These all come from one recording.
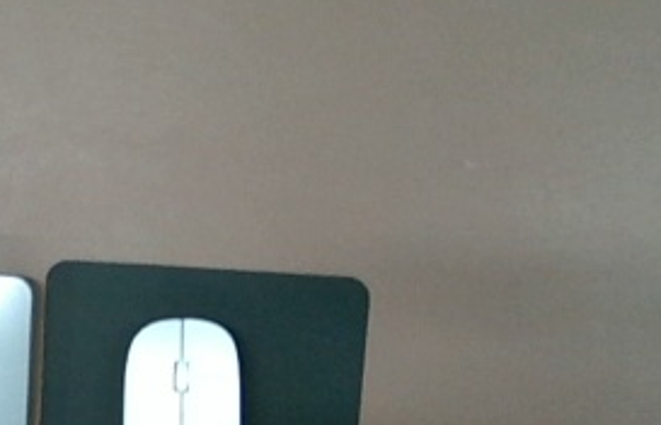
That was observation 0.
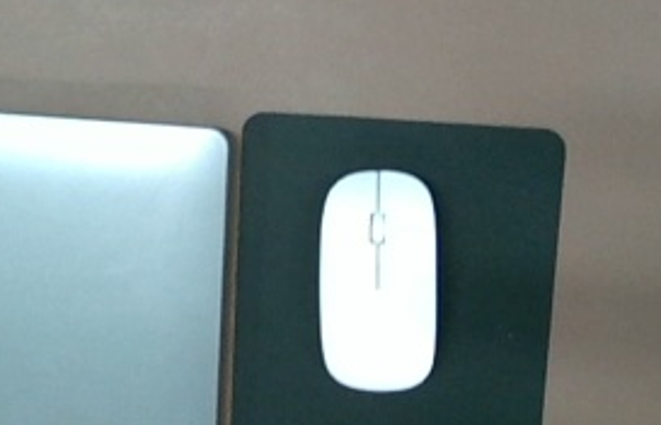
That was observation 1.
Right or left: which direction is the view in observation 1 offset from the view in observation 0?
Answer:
Left.
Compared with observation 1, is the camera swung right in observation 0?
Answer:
Yes.
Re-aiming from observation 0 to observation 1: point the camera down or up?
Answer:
Down.
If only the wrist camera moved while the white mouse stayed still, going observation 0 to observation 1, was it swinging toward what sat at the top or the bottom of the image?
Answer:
The bottom.
